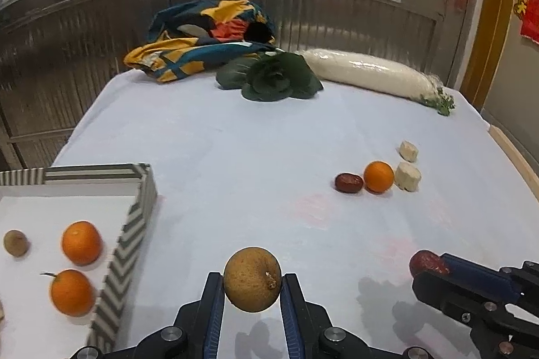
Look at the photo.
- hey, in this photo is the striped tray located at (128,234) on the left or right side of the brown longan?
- Left.
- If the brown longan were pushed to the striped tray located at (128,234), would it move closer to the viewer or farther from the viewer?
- Farther.
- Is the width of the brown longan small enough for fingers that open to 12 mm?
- No.
